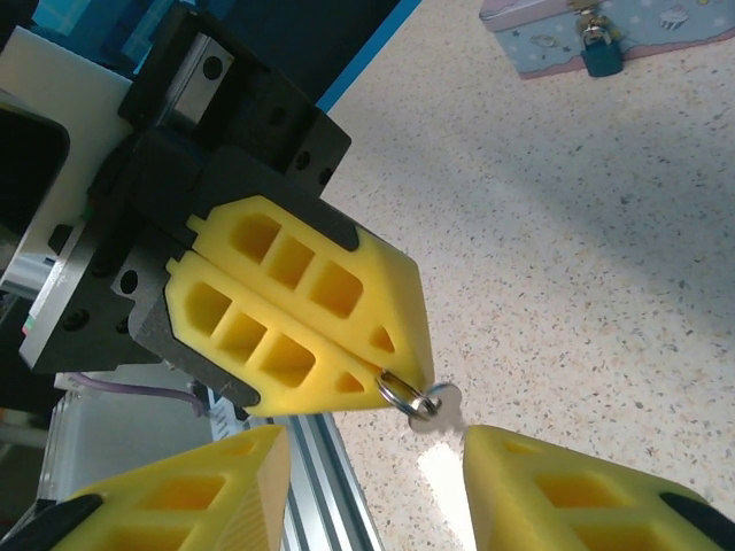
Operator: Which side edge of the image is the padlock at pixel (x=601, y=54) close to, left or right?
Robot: right
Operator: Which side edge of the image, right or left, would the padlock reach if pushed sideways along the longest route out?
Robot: left
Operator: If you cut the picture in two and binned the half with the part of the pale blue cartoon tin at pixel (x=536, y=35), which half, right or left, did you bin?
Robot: right
